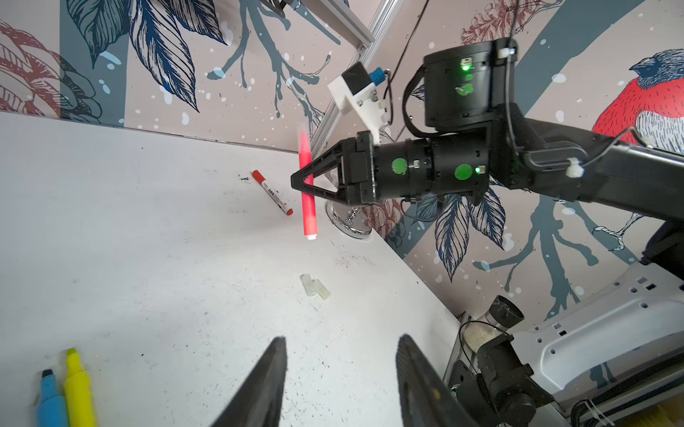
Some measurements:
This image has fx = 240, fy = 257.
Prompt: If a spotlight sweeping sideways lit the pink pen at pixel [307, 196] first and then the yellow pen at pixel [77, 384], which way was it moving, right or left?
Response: Left.

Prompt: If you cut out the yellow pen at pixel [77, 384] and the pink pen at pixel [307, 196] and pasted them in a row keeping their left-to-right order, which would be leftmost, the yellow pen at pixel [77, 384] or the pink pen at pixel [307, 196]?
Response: The yellow pen.

